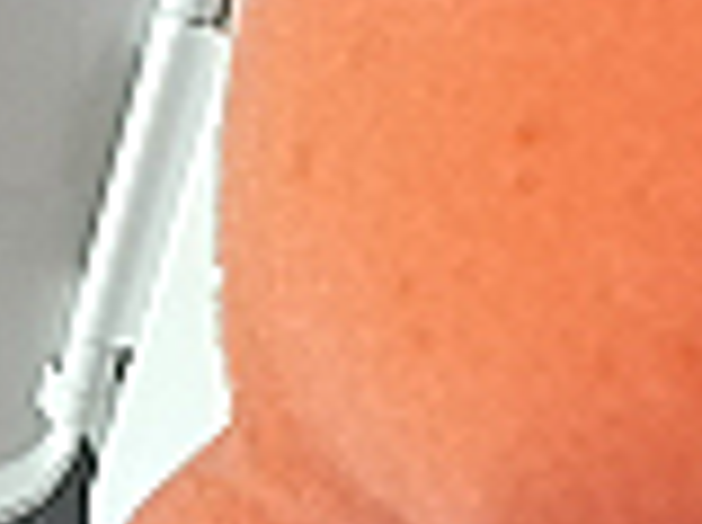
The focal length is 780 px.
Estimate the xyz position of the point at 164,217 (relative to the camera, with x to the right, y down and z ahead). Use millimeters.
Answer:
(-70, -17, 299)

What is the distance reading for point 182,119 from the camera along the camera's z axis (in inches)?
11.36

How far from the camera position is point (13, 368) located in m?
0.320

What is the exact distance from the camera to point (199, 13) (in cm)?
28.0

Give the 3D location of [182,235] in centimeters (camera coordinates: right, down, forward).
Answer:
(-6.3, -1.0, 29.8)

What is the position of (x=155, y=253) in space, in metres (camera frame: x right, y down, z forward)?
(-0.074, -0.004, 0.303)

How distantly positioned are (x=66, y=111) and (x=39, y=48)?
0.94 inches

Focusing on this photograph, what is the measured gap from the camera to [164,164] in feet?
0.959

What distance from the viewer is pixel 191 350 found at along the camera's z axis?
298mm

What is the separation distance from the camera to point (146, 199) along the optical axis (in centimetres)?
29.6

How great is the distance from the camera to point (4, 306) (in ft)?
1.016

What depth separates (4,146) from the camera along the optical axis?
28.9 cm

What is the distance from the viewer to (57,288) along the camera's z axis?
1.033 ft
